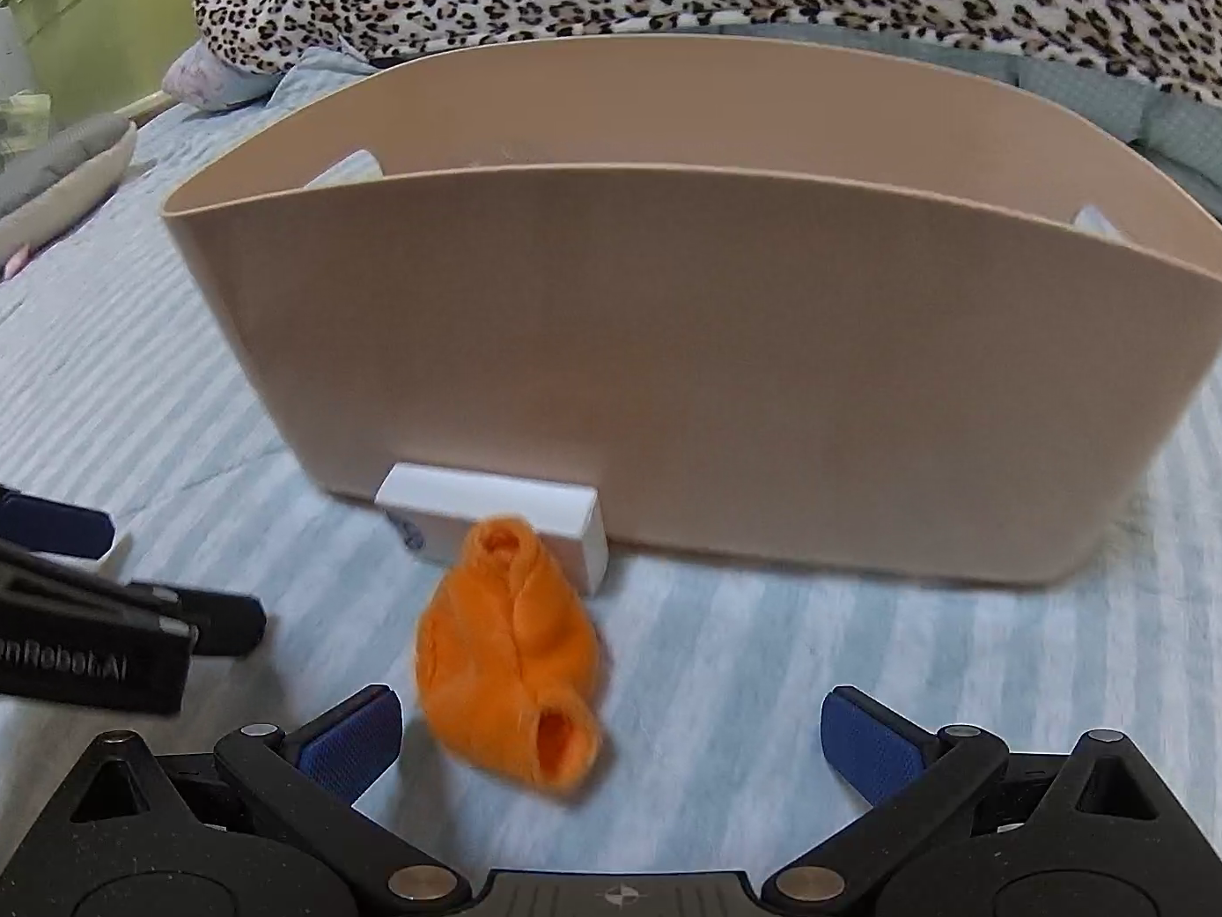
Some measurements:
### Is the measured width of the orange sock above 9 cm? Answer yes or no.
No

### For a robot that picked up the orange sock, which way would it carry it to reach the beige plastic tub at (695,361), left or right in the frame?
Right

### Which way across the photo must the small white box at (466,494) be dragged so that it reaches the beige plastic tub at (695,361)? Answer right or left.
Right

